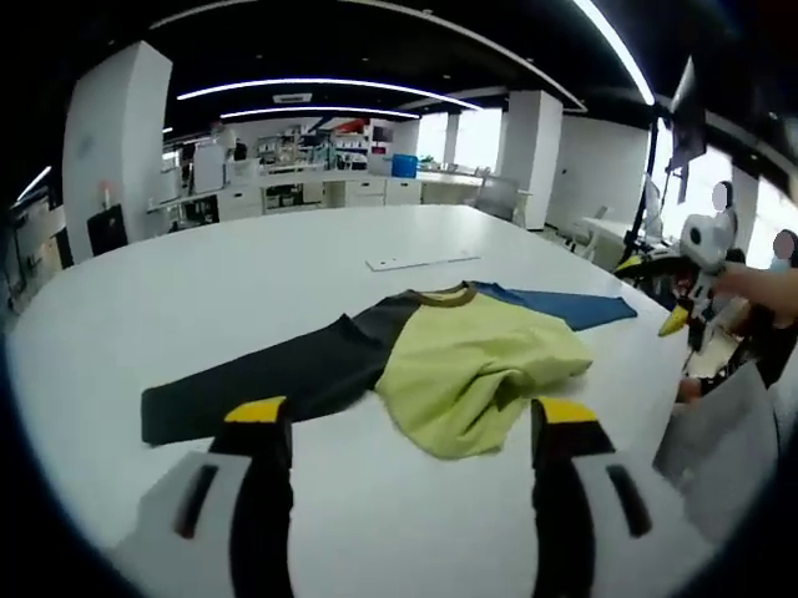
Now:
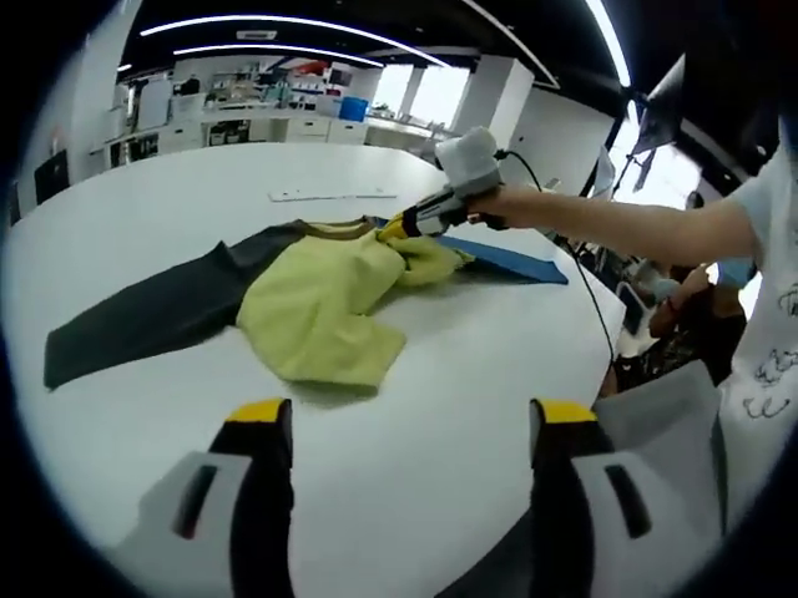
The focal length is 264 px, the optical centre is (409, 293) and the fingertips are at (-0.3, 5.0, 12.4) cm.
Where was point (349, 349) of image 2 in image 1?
[488, 415]
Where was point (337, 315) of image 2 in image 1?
[474, 384]
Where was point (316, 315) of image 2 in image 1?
[456, 385]
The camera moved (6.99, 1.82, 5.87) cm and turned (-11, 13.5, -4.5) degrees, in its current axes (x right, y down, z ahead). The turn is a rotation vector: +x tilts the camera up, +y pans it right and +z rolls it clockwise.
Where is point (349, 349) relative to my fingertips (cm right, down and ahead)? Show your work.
Match in image 1: (488, 415)
Lens distortion: too large to triangulate
Depth ≈ 22.2 cm
Right of the camera ≈ -5.2 cm
Down from the camera ≈ 4.9 cm
Offset = (right, down, depth) − fingertips = (-5.2, 4.9, 22.2) − (-0.3, 5.0, 12.4) = (-4.9, -0.1, 9.8) cm
Between the fingers? no
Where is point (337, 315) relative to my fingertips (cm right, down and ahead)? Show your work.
Match in image 1: (474, 384)
Lens distortion: too large to triangulate
Depth ≈ 23.1 cm
Right of the camera ≈ -6.5 cm
Down from the camera ≈ 2.1 cm
Offset = (right, down, depth) − fingertips = (-6.5, 2.1, 23.1) − (-0.3, 5.0, 12.4) = (-6.2, -2.9, 10.7) cm
Between the fingers? no
